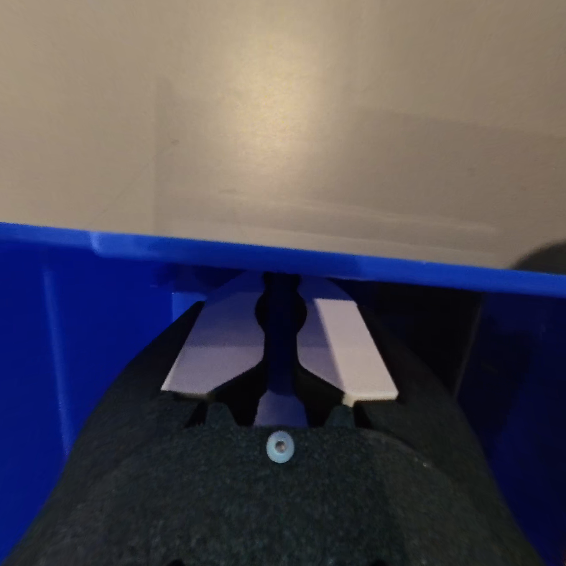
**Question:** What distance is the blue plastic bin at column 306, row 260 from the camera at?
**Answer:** 1.9 inches

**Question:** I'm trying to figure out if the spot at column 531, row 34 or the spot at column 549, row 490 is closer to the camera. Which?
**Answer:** the spot at column 531, row 34

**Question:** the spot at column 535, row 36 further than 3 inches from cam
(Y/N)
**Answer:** Y

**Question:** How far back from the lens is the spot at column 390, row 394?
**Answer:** 2.5 inches

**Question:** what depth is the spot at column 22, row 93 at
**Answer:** 4.8 inches

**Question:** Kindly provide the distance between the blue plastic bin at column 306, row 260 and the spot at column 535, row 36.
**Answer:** 8.0 inches

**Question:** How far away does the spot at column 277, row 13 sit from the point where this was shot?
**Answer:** 4.7 inches

